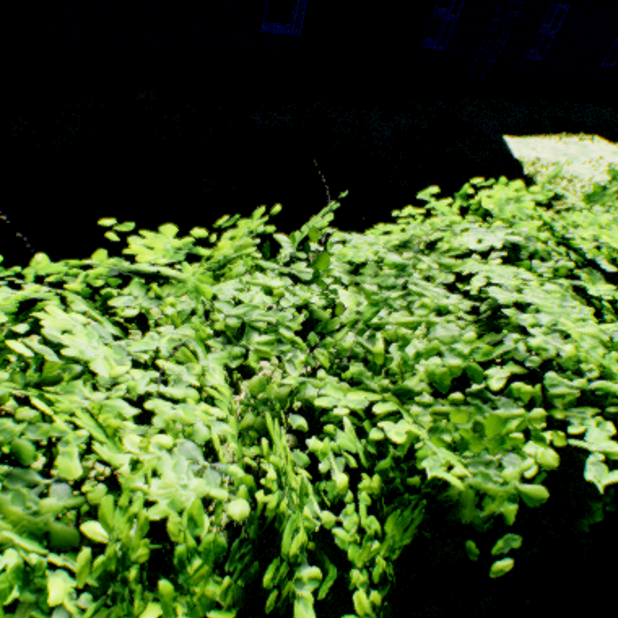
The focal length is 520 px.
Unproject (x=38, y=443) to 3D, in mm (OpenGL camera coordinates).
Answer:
(-1377, -688, -2598)

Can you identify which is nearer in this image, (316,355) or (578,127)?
(316,355)

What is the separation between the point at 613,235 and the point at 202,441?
141 inches

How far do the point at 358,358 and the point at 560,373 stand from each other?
37.9 inches

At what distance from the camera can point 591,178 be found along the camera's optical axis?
12284 mm

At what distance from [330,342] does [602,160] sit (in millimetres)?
14552

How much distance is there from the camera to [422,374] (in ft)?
8.48

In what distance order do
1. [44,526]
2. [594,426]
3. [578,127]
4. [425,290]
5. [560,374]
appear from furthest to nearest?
[578,127]
[425,290]
[560,374]
[594,426]
[44,526]

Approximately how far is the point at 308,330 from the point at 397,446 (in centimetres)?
98

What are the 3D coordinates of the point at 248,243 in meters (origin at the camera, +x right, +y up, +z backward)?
(-0.34, 0.35, -2.84)

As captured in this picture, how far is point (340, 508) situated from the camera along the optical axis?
216 centimetres

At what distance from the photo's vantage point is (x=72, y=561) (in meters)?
1.52

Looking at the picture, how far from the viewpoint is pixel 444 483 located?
2.04 meters

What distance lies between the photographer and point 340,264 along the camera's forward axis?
10.7ft

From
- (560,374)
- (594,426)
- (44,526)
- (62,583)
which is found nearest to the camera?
(62,583)

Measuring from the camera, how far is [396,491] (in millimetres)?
2016

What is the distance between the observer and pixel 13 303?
2.15m

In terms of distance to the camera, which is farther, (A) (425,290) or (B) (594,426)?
(A) (425,290)

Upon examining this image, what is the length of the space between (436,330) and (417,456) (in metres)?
0.97

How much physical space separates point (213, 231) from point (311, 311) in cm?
438

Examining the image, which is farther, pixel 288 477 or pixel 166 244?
pixel 166 244

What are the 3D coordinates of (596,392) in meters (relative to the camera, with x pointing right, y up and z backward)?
(1.21, -0.36, -2.22)

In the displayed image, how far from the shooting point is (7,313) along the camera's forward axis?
2138mm
